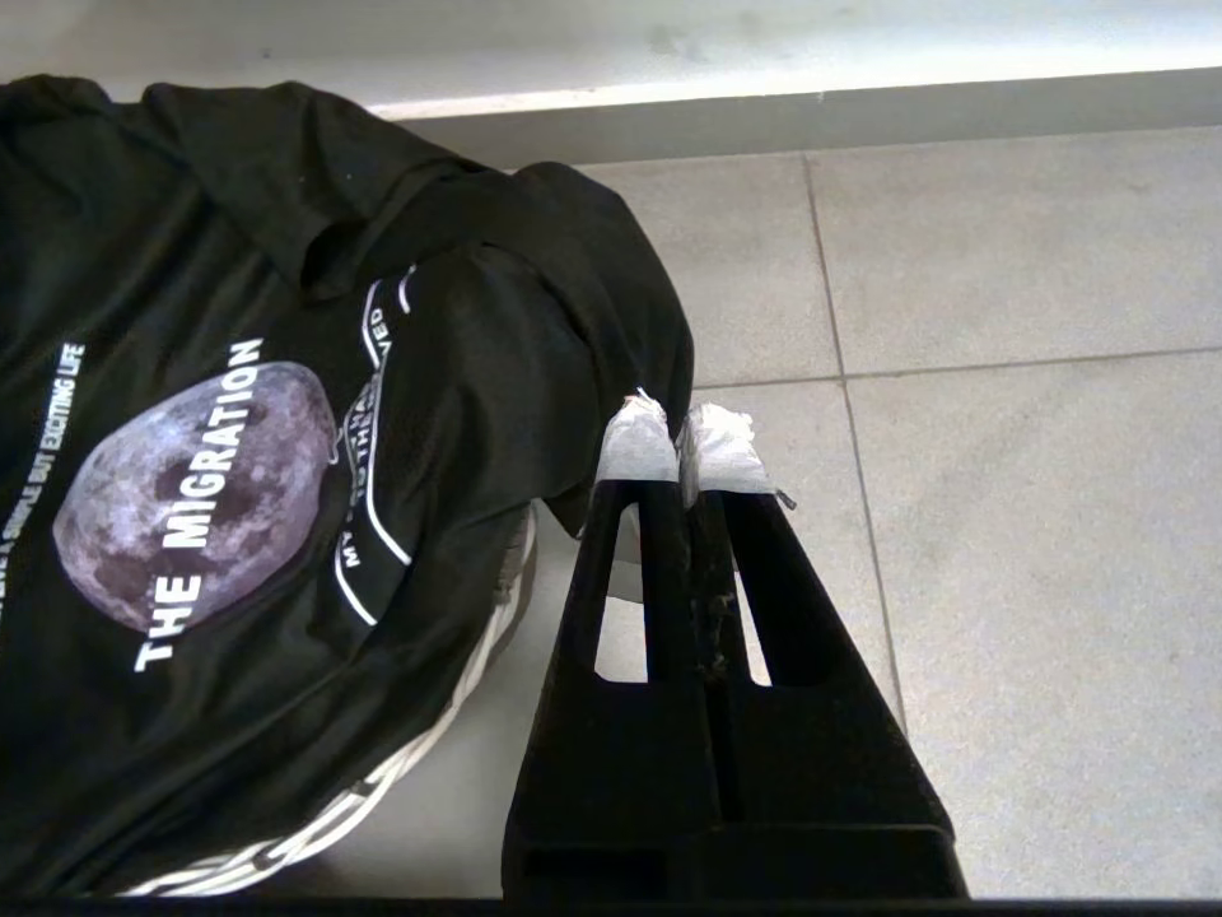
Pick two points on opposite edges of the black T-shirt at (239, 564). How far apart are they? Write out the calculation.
Actual span ≈ 31.2 cm
Opposite edges: (239, 91), (239, 843)
Span in the image = 843 − 91 = 752 px
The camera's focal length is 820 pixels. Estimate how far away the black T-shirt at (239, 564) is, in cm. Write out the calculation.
Distance from the camera = focal length × actual span ÷ span in the image = 820 × 31.2 ÷ 752 = 34.0 cm
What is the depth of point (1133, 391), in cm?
68.3
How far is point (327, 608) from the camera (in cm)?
29.5
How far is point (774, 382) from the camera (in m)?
0.695
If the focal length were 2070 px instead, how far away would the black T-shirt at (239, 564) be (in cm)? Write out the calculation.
Distance from the camera = focal length × actual span ÷ span in the image = 2070 × 31.2 ÷ 752 = 85.9 cm
